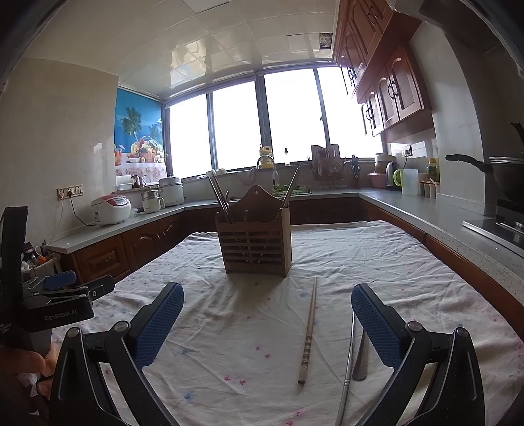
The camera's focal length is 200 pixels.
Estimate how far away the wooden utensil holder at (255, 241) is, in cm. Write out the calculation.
Real span ≈ 19.0 cm
Opposite edges: (251, 187), (255, 273)
Span in the image = sqrt((255 - 251)^2 + (273 - 187)^2) = 86 px
Distance from the camera = focal length * real span / span in the image = 200 * 19.0 / 86 = 44.2 cm
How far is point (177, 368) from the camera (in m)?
0.18
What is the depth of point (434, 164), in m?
0.91
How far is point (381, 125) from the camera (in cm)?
121.4
